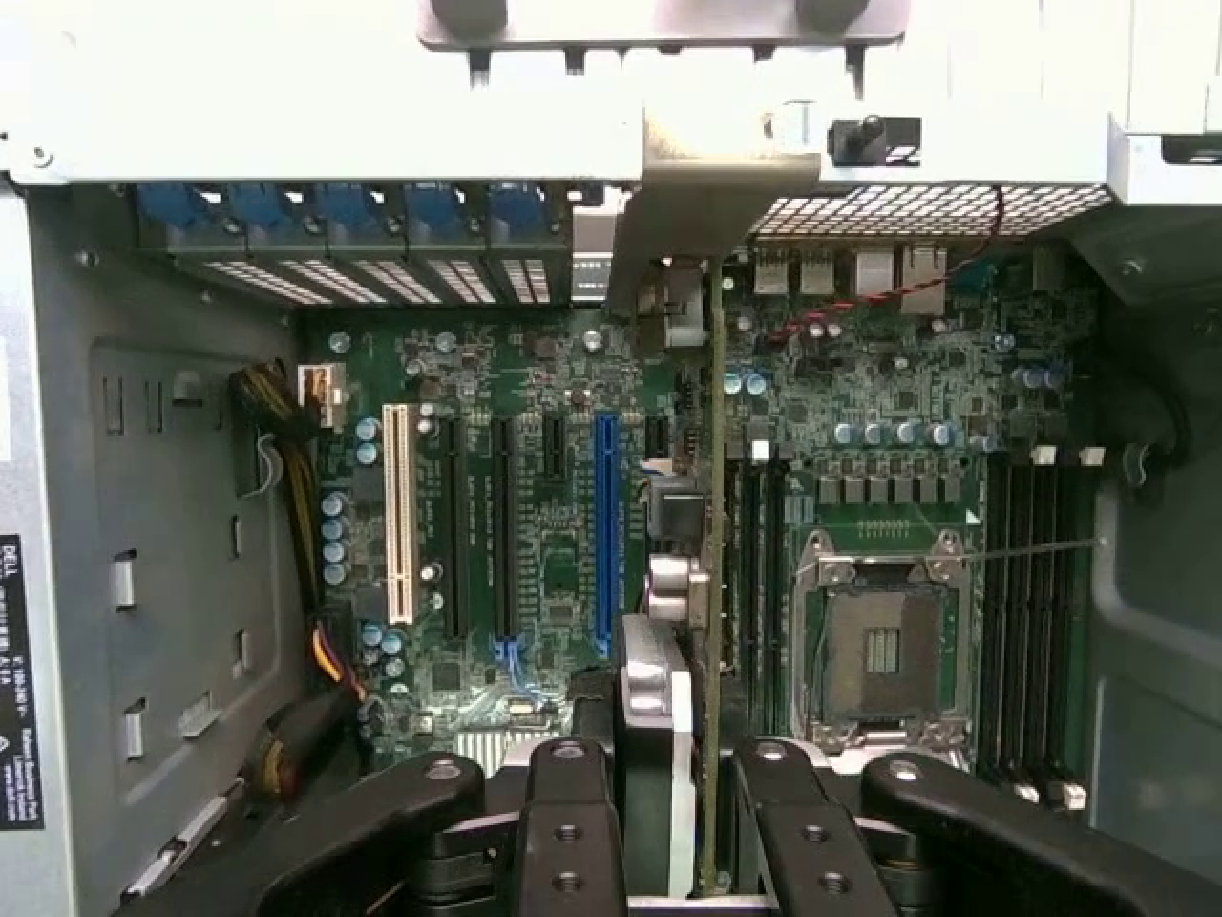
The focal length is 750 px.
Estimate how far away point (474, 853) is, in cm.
9.5
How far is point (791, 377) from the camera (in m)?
0.307
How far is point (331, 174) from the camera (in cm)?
14.9
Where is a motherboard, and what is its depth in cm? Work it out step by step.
Location: (499, 444)
Opposite edges: (324, 499), (1076, 516)
Span in pixels = √((1076 − 324)² + (516 − 499)²) = 752 px
True span ≈ 30.9 cm
Depth = focal length × true span / span in pixels = 750 × 30.9 / 752 = 30.8 cm
